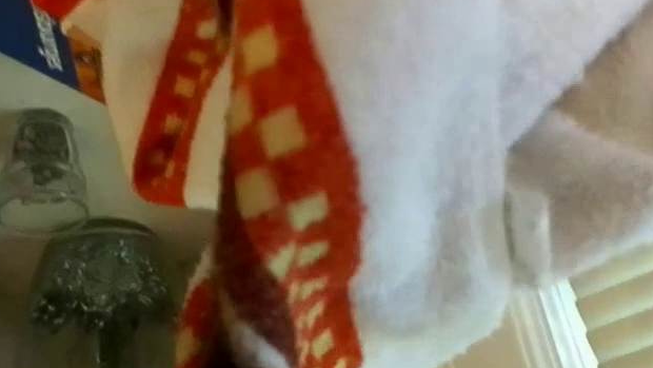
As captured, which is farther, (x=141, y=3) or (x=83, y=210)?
(x=83, y=210)

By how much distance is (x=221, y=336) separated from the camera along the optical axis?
0.127m

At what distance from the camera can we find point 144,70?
0.236 m

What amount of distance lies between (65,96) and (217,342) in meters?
0.352

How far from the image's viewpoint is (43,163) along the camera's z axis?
1.427 ft

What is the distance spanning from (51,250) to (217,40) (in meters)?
0.377

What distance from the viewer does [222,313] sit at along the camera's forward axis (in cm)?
12.6

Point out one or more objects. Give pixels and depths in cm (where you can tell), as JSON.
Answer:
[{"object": "tumbler", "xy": [44, 170], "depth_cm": 43.8}, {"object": "stemmed glass", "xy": [100, 292]}, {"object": "cloth", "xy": [403, 80]}]

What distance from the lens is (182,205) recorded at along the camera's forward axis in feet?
0.779

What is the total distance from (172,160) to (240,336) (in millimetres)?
118

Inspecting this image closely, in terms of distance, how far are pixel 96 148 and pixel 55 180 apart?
0.164 feet

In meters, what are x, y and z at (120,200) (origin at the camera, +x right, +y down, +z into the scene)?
(-0.144, 0.012, 0.541)

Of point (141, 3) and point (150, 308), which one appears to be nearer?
point (141, 3)

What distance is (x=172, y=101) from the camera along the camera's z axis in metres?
0.235

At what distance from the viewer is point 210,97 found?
9.27 inches

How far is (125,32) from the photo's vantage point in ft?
0.763

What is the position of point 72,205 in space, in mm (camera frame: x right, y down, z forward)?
(-154, 13, 468)
